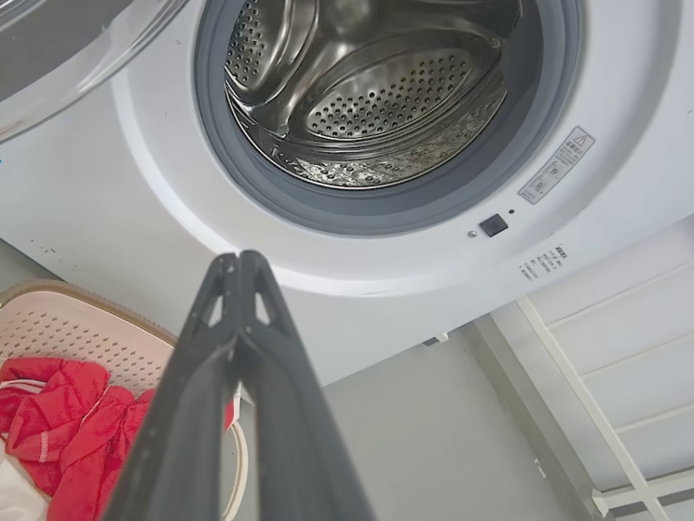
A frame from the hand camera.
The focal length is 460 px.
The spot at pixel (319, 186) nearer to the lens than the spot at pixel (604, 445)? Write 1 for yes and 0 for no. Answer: 1
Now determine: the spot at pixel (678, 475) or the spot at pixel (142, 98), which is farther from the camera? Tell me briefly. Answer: It's the spot at pixel (678, 475).
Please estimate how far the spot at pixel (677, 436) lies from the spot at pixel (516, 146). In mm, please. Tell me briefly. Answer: About 1790 millimeters apart.
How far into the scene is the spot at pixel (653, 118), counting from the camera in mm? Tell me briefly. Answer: Close to 449 millimeters.
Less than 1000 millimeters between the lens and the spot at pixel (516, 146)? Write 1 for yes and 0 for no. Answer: 1
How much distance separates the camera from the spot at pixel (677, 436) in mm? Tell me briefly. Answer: Looks like 1812 millimeters.
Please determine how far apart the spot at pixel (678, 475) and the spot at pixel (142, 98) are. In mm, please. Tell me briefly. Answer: My estimate is 2105 millimeters.
